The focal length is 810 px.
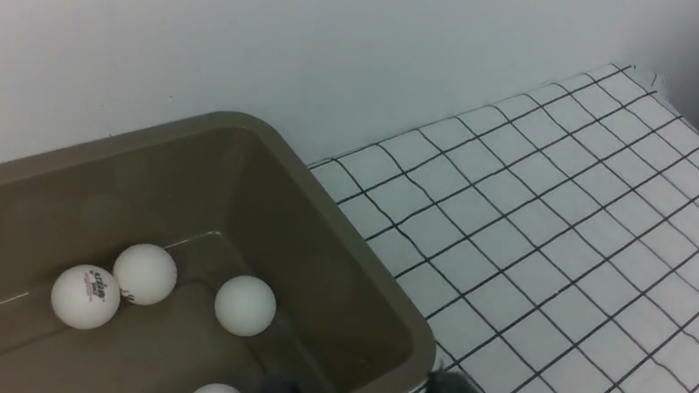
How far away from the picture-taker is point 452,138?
2.401 feet

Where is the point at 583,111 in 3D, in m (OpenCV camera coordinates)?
(0.234, -0.085, 0.814)

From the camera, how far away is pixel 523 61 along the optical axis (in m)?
0.757

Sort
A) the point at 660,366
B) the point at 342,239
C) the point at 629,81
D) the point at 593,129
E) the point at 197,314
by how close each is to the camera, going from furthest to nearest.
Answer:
1. the point at 629,81
2. the point at 593,129
3. the point at 660,366
4. the point at 197,314
5. the point at 342,239

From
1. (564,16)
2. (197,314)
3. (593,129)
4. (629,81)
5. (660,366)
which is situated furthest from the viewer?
(629,81)

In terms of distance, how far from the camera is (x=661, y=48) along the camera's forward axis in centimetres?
93.9

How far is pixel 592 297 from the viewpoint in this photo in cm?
64.7

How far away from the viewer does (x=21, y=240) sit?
0.491 meters

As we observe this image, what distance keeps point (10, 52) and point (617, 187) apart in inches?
21.28

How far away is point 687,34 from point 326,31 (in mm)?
575

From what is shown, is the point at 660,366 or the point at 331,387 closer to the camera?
the point at 331,387

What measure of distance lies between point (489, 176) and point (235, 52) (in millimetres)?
287

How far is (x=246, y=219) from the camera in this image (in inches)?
22.37

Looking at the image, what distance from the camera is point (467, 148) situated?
72.8 centimetres

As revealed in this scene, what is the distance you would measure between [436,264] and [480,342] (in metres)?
0.072

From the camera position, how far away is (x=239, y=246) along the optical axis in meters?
0.583

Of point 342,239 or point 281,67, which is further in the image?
point 281,67

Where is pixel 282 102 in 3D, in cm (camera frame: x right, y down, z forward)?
(-4.8, -6.8, 58.2)

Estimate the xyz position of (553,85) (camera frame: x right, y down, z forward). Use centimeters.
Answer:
(20.8, -11.3, 82.9)

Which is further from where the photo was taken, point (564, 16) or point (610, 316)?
point (564, 16)

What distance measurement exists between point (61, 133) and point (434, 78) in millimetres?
323

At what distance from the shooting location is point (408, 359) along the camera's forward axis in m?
0.453

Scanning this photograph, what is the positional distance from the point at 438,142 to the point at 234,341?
0.286m
